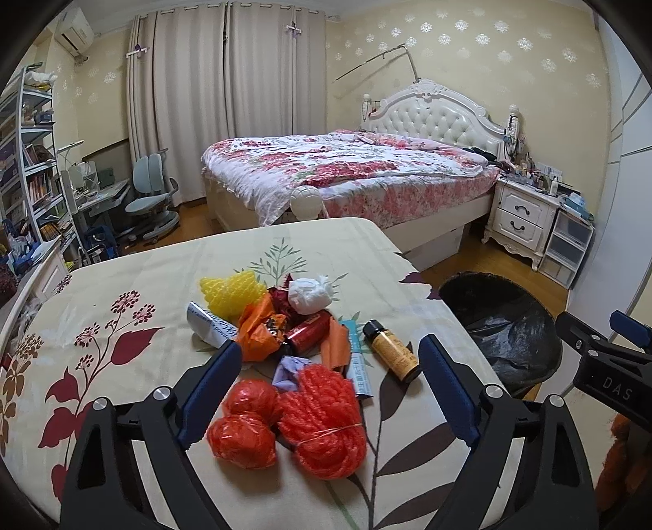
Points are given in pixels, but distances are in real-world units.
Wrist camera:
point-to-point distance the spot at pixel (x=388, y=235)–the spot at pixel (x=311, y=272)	73 centimetres
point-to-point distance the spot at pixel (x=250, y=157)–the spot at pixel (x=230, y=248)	104 centimetres
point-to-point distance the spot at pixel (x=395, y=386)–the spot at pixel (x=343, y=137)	239 centimetres
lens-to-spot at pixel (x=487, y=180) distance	137 centimetres
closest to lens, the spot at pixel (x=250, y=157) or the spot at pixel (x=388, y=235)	The spot at pixel (x=388, y=235)
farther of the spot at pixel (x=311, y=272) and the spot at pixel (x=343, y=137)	The spot at pixel (x=343, y=137)
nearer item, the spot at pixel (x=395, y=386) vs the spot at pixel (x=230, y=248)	The spot at pixel (x=395, y=386)
